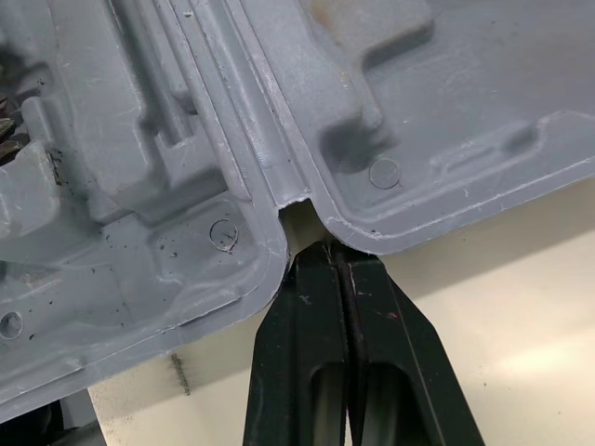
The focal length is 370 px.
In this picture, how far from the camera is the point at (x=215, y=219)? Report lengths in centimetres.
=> 9.7
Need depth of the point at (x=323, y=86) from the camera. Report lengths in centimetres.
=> 8.9
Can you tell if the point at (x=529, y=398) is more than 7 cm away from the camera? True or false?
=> True.
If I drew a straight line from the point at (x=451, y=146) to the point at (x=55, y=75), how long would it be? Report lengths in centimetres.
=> 11.3
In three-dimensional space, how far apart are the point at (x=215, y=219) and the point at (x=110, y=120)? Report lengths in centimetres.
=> 3.8
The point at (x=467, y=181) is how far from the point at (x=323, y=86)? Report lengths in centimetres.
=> 4.1
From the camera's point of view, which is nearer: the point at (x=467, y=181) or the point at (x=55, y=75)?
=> point at (x=467, y=181)
